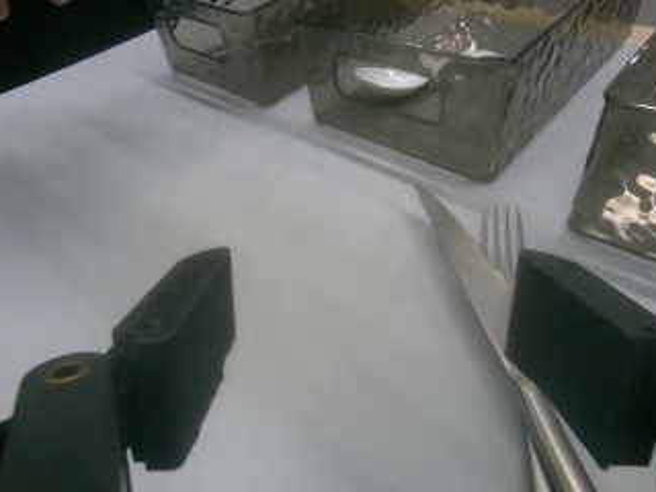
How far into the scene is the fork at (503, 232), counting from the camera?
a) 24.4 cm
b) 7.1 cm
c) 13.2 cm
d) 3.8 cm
a)
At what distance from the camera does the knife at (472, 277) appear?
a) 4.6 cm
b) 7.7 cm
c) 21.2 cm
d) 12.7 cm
c)
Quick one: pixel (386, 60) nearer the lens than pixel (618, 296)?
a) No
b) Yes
a)
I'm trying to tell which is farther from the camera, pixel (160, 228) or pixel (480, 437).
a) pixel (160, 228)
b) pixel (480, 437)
a)
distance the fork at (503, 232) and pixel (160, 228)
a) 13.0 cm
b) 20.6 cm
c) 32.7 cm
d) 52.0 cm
b)
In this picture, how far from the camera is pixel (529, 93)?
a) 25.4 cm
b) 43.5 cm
a)
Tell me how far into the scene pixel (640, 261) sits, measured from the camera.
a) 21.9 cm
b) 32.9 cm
a)
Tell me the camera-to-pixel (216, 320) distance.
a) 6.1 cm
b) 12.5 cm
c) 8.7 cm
c)
